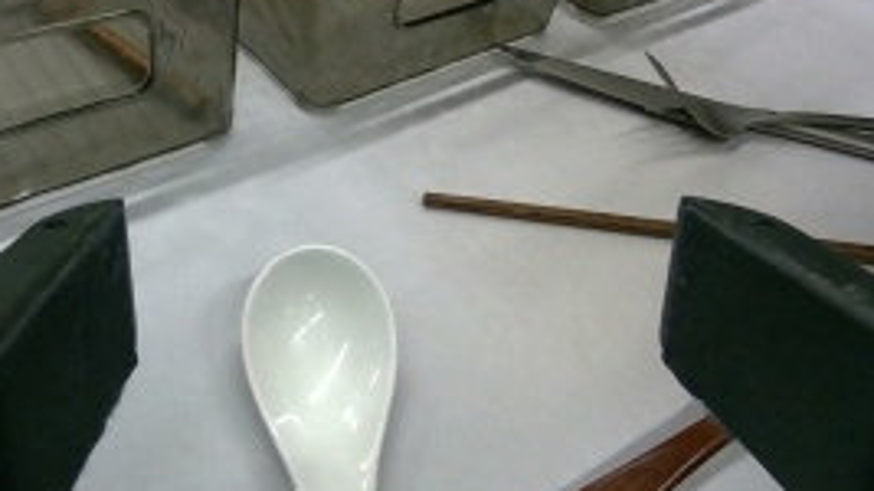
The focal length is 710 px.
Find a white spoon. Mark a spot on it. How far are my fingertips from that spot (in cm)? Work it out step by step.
Where the fingertips would meet: at (403, 233), depth: about 11.4 cm
White spoon: at (315, 312), depth: about 19.7 cm
Ahead = object depth - fingertip depth = 19.7 - 11.4 = 8.3 cm
Right of the fingertips: about -1.7 cm
Down from the fingertips: about 2.7 cm
Straight-line distance = sqrt(ahead^2 + right^2 + down^2) = sqrt(8.3^2 + (-1.7)^2 + 2.7^2) = 8.9 cm
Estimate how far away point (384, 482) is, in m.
0.18
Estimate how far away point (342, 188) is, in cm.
25.6
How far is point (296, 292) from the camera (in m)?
0.20
